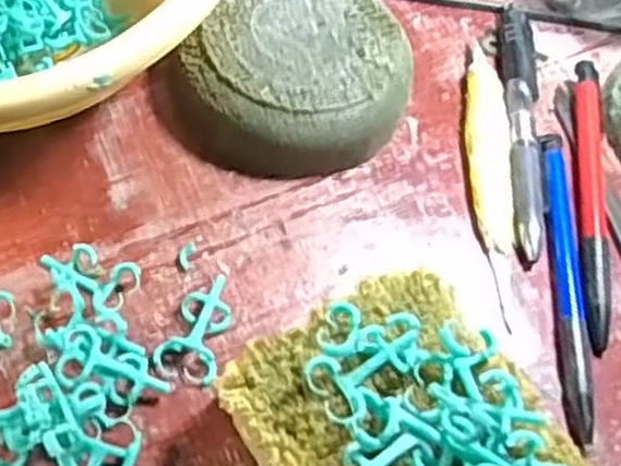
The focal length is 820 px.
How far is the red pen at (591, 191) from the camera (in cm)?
35.8
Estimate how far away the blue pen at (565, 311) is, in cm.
33.8
